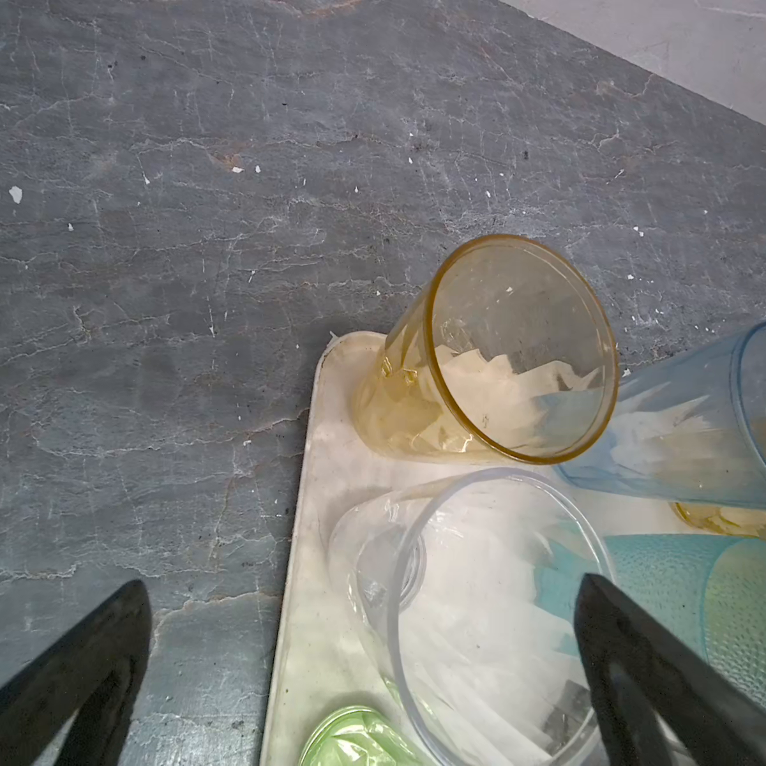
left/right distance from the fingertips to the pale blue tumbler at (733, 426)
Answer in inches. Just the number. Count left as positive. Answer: -6.4
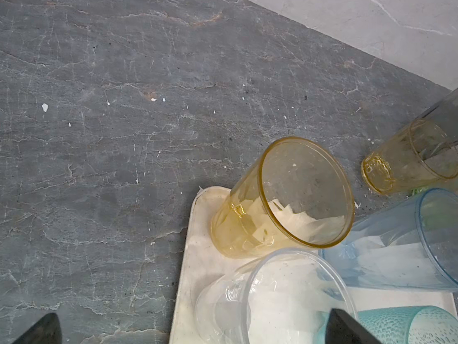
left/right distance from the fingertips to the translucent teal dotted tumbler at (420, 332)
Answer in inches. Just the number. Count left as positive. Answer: -7.1
